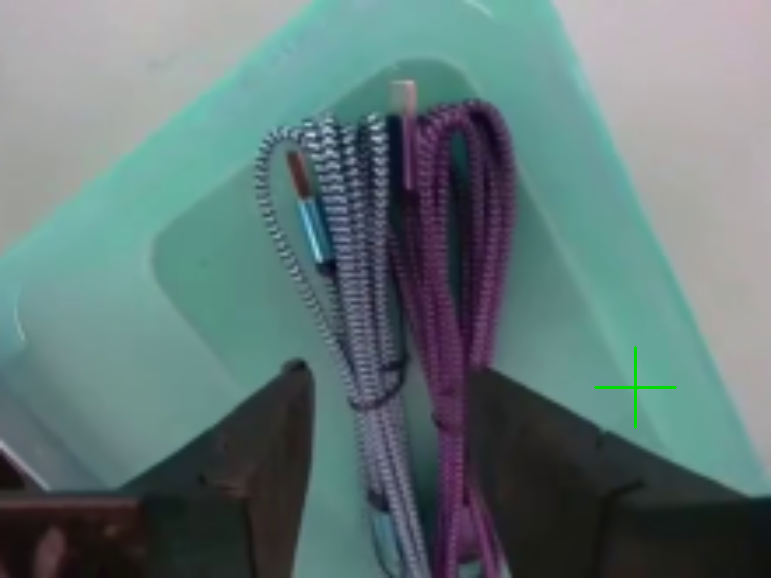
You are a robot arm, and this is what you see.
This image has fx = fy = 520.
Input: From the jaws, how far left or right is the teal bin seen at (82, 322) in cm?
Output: Left 9.8 cm
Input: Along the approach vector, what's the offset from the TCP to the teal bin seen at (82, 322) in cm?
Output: 6.4 cm
